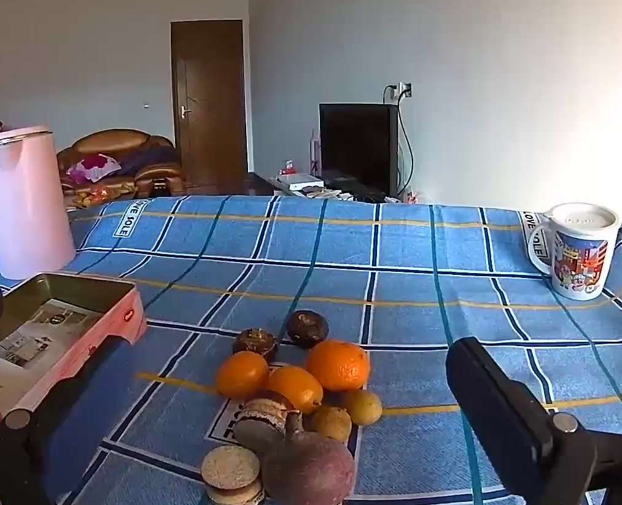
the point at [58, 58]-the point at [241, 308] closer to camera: The point at [241, 308]
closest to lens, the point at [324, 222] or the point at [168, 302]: The point at [168, 302]
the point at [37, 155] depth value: 16.3 in
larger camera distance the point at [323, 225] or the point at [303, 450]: The point at [323, 225]
